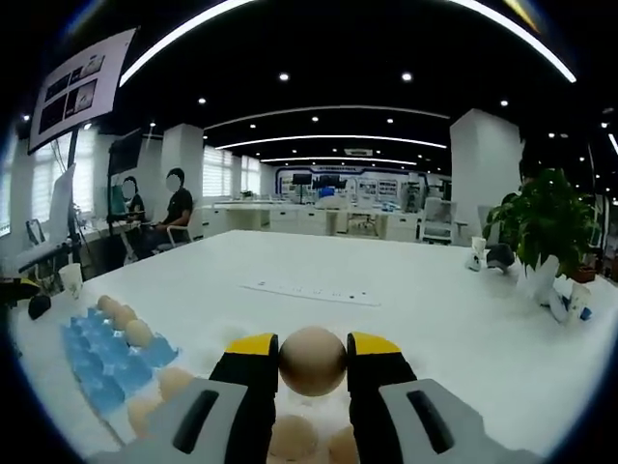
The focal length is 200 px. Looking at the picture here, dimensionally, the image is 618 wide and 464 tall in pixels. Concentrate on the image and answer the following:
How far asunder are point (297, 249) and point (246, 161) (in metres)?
5.756

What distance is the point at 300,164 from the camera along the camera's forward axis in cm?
544.1

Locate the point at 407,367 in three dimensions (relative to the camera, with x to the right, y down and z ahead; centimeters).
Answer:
(3.8, 5.2, 6.4)

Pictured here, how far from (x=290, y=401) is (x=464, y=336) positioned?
0.286 meters

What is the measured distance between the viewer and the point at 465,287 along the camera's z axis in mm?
406

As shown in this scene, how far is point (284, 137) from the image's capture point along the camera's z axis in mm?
4965

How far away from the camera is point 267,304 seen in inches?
14.20

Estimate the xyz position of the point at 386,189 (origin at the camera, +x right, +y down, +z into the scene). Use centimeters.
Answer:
(201.5, -135.8, 518.2)

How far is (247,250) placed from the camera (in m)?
0.702

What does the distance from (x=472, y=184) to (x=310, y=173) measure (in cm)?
398.6

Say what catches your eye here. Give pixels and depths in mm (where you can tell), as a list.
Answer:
- blue egg tray (101, 367)
- flat white keyboard-like strip (311, 291): 422 mm
- brown egg (314, 361): 90 mm

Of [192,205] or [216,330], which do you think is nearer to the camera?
[216,330]

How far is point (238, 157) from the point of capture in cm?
569.8

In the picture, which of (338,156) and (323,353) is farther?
(338,156)

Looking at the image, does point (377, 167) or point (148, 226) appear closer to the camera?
point (148, 226)

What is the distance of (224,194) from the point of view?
5.796 metres

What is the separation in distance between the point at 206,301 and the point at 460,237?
3143mm

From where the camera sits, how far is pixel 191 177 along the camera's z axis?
380.2 centimetres
